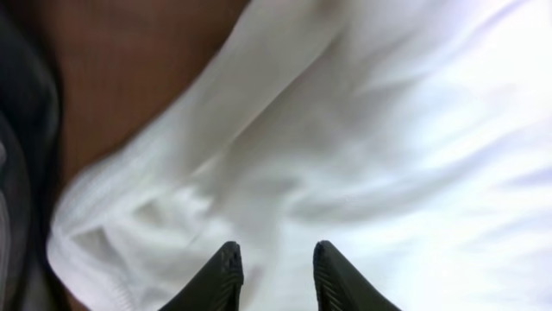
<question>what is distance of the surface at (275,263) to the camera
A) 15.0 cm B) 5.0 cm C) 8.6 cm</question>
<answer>A)</answer>
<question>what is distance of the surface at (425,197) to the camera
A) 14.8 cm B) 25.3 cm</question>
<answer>A)</answer>
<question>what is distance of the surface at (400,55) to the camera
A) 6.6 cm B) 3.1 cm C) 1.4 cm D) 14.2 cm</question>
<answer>D)</answer>
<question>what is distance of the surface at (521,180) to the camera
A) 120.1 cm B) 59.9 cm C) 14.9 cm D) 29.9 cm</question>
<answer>C)</answer>
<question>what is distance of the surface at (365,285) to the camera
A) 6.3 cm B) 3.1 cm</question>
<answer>A)</answer>
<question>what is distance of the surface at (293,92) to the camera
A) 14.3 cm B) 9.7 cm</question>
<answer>A)</answer>
